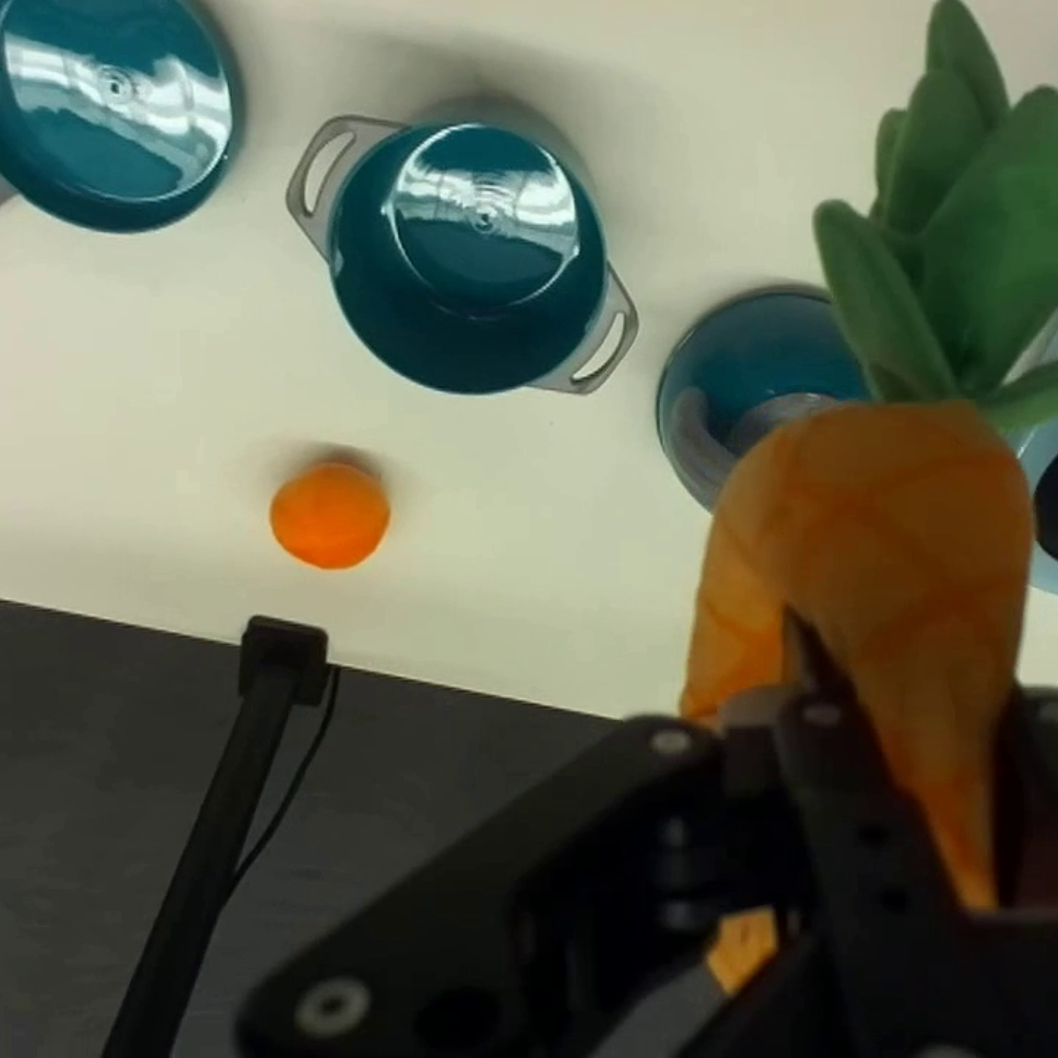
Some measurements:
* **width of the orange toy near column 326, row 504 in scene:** 55 mm
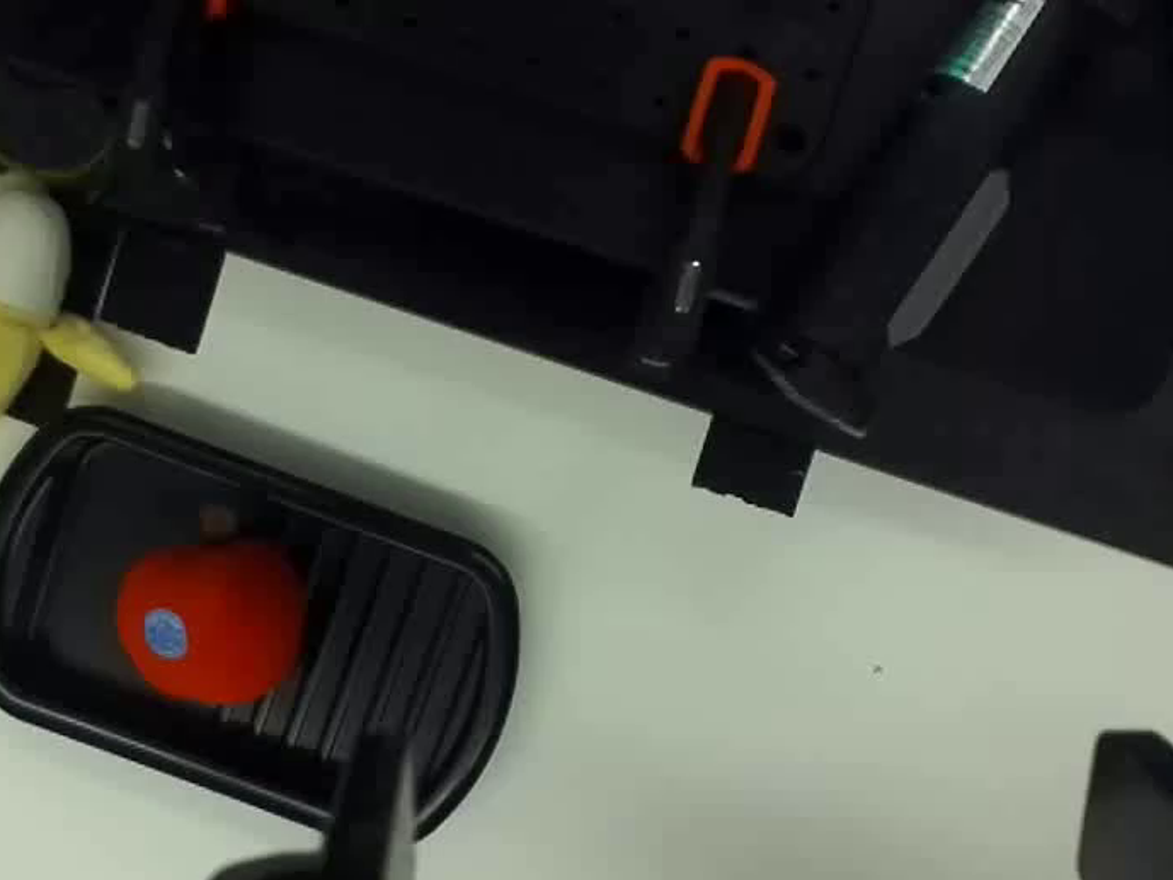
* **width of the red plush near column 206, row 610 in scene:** 79 mm
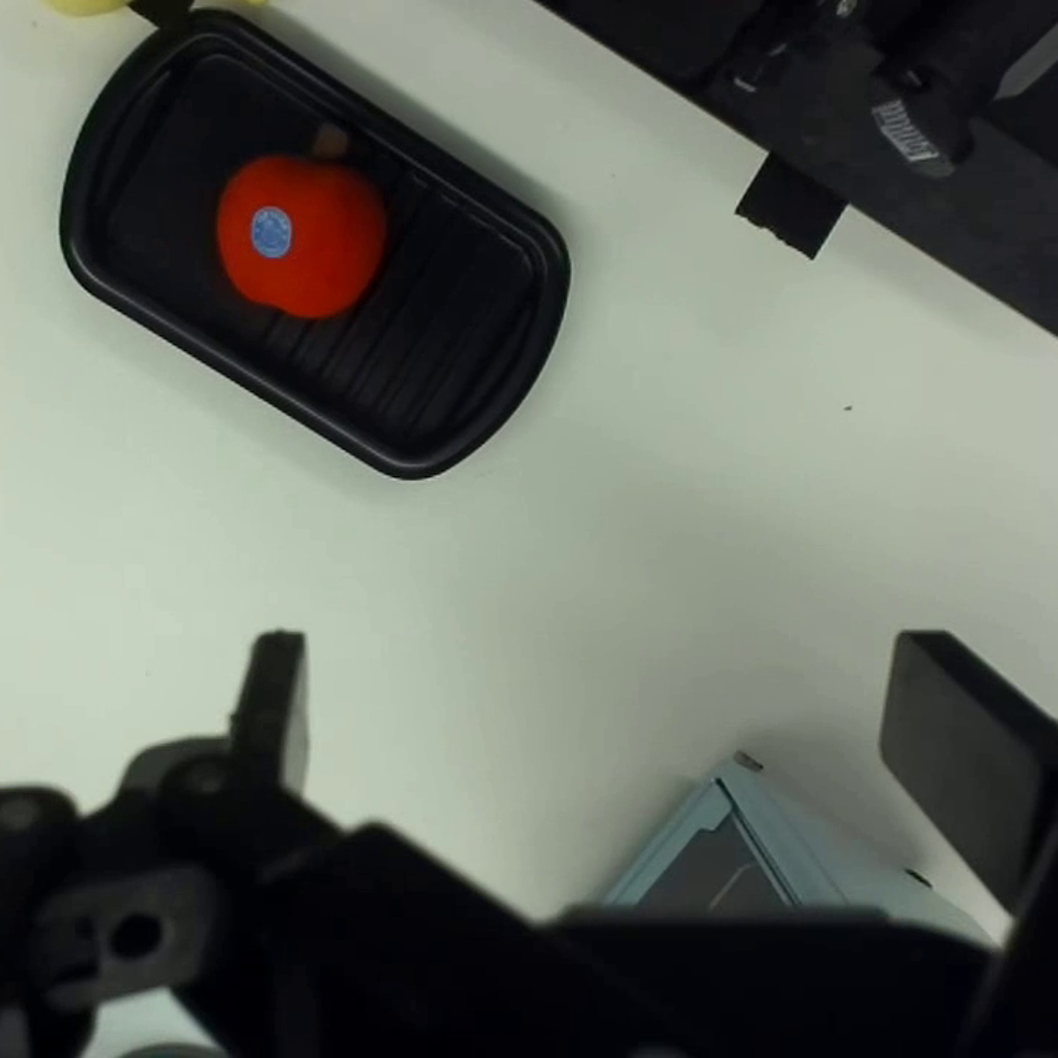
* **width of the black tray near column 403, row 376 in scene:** 150 mm
